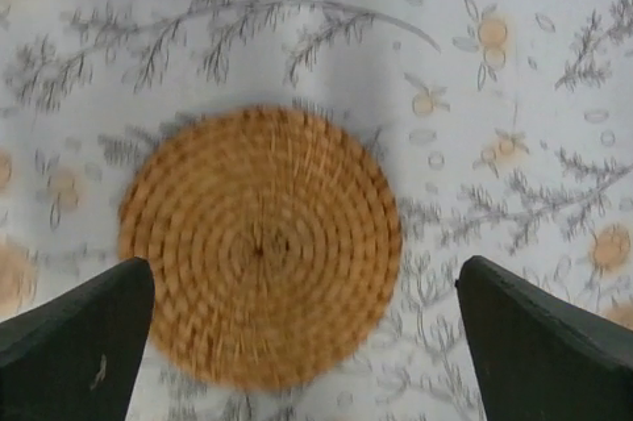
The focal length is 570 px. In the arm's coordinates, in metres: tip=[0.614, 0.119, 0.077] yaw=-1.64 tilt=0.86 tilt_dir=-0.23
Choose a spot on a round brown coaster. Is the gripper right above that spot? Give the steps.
Round brown coaster: at (262, 219)
Spot straight below the gripper: (273, 241)
Error right in the image ≈ -0.004 m
Error up in the image ≈ 0.009 m
Image right, in the arm's axes = (cos(yaw), sin(yaw)) = (cos(-1.64), sin(-1.64)) = (-0.069, -0.998)
Image up, in the arm's axes = (-sin(yaw), cos(yaw)) = (0.998, -0.069)
Move = error right × image right + error up × image up = -0.004 × (-0.069, -0.998) + 0.009 × (0.998, -0.069) = (0.009, 0.003) m
Target = tip + move = (0.614, 0.119) + (0.009, 0.003) = (0.623, 0.122) m
Length of the move = √(0.009² + 0.003²) = 0.009 m
Lined up (within 0.02 m)? 0.009 < 0.02, so yes
